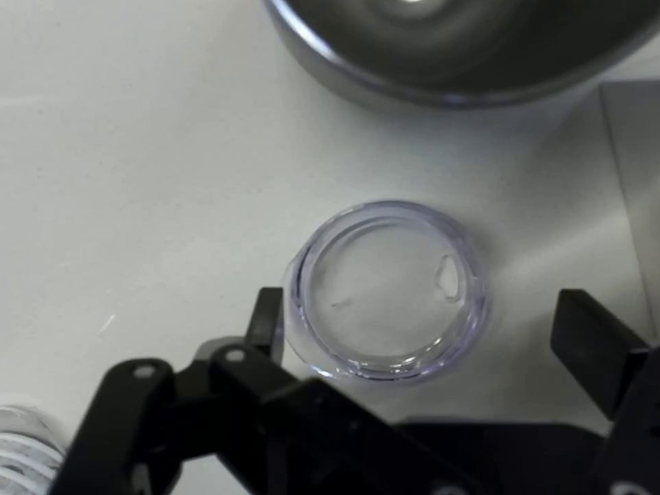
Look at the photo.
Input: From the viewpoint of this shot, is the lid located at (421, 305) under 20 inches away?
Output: Yes
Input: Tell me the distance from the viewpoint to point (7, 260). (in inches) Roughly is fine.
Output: Roughly 8 inches
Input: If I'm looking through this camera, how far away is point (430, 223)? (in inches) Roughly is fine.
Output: Roughly 8 inches
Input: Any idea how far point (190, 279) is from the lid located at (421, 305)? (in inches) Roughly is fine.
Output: Roughly 4 inches
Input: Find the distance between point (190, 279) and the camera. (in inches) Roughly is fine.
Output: Roughly 8 inches
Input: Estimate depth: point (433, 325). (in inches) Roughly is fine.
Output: Roughly 8 inches
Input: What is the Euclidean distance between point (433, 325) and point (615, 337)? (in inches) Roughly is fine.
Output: Roughly 3 inches
